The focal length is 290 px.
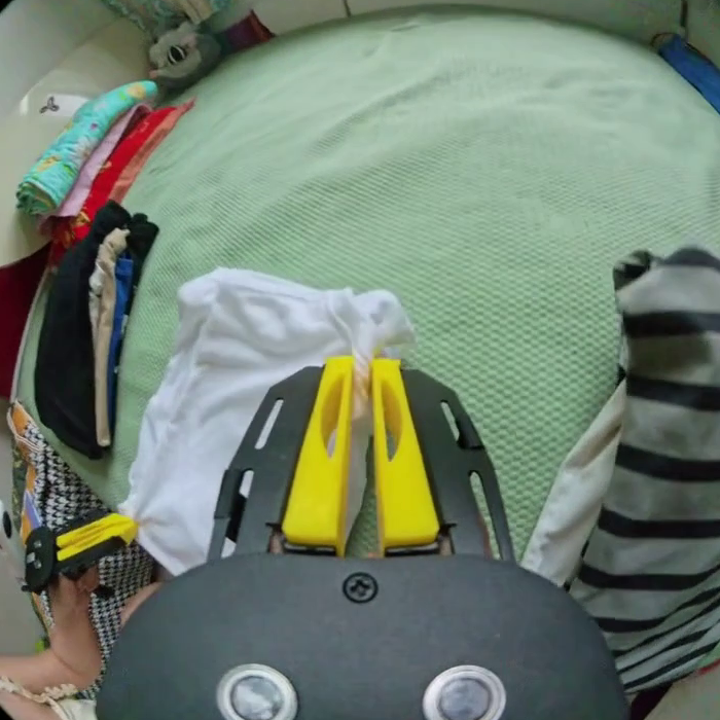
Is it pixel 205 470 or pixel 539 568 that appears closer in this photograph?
pixel 539 568

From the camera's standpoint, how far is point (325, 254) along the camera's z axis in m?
0.278

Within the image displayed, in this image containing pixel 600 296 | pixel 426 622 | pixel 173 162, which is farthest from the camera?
pixel 173 162

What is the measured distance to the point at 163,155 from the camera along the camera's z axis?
0.572m

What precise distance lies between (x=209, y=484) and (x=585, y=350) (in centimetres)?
35.5

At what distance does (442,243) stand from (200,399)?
11.08 inches

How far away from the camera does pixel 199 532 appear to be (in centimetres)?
23.1

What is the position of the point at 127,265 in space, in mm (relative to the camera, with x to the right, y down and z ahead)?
(-356, -145, 343)

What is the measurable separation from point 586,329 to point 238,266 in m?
0.361

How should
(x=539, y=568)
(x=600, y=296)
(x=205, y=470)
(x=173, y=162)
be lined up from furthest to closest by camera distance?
(x=173, y=162)
(x=205, y=470)
(x=600, y=296)
(x=539, y=568)

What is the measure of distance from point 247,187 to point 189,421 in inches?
12.77

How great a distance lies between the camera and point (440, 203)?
256 millimetres

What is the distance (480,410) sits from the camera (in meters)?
0.194

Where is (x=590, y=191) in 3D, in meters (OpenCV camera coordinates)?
(0.234, -0.175, 0.207)

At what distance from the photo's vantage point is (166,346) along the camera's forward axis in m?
0.327

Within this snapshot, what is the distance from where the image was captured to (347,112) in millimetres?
353

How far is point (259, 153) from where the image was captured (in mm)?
381

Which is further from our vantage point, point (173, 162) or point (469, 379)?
point (173, 162)

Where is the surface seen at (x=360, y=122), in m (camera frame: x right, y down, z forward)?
(-0.002, -0.339, 0.333)

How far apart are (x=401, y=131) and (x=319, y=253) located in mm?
210

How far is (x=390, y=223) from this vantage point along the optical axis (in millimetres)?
265

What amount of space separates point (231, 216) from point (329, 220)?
0.160 m

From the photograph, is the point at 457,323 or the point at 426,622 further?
the point at 457,323
